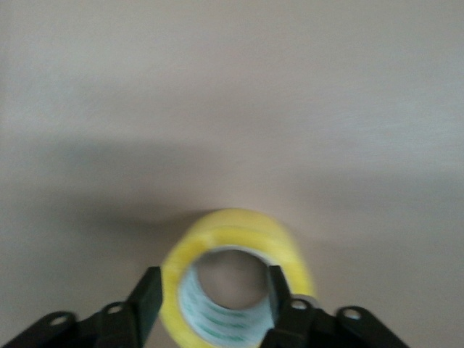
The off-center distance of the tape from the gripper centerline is 1.6 centimetres left.
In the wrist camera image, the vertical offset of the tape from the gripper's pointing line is 5.8 centimetres down.
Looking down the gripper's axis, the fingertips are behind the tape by 4.2 centimetres.
